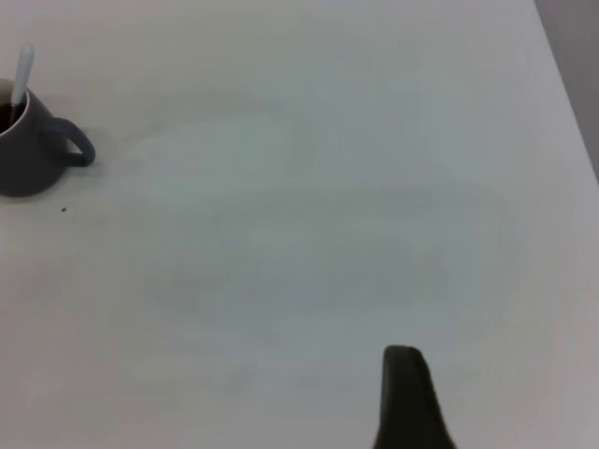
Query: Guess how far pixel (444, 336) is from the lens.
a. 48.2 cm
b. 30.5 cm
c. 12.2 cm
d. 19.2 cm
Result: a
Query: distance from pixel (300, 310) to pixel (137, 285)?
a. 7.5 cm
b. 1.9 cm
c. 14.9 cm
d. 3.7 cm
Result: c
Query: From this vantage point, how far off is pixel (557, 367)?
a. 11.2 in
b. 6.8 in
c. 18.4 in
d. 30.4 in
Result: c
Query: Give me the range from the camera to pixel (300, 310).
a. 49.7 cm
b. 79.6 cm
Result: a
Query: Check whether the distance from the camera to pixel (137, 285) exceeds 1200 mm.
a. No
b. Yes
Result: a
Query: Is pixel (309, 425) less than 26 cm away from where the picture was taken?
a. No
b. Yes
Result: a
